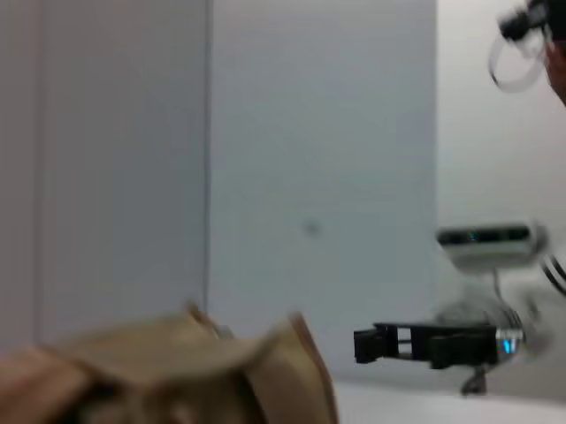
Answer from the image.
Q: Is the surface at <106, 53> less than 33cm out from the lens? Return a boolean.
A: false
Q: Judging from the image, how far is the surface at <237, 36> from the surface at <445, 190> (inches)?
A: Roughly 33.0in in a straight line.
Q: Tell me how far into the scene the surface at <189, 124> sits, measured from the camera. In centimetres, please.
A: That's 89.5cm.
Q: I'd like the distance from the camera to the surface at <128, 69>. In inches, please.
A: 30.8in from the camera.
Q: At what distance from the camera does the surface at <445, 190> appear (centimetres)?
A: I'd say 151.4cm.
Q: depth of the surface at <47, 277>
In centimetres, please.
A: About 66.1cm from the camera.
